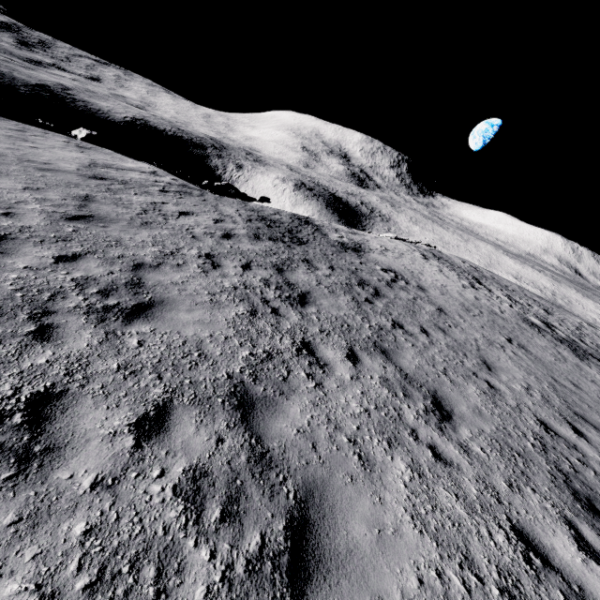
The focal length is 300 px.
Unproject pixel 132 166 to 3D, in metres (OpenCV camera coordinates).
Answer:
(-8.42, -6.72, 15.10)

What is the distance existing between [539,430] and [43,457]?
8.52m

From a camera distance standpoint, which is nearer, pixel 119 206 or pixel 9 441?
pixel 9 441

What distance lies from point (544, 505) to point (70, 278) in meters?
8.24

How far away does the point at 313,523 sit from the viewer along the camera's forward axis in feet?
9.86

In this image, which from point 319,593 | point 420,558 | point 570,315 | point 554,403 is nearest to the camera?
point 319,593

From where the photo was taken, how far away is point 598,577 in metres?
3.64

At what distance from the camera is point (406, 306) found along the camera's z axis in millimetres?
10969

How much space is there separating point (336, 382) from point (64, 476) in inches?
153

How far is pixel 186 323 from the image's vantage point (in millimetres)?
5219

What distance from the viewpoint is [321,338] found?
21.5ft

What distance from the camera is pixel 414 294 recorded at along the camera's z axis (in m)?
12.8

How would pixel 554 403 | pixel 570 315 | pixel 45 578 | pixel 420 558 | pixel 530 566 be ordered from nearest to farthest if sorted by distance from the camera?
pixel 45 578 < pixel 420 558 < pixel 530 566 < pixel 554 403 < pixel 570 315

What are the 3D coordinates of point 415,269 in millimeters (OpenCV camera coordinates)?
(6905, -1817, 17891)

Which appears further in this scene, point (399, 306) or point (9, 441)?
point (399, 306)

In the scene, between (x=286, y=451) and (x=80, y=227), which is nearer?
(x=286, y=451)

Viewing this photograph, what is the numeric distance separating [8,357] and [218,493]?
2.78 m

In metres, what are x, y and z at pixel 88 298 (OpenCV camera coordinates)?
(-3.39, -0.02, 4.81)

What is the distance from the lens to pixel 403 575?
2881 mm

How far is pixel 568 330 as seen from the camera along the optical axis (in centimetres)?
1878

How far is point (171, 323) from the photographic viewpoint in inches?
199

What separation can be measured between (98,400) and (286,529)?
7.75 ft

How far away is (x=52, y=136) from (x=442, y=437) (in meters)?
19.4
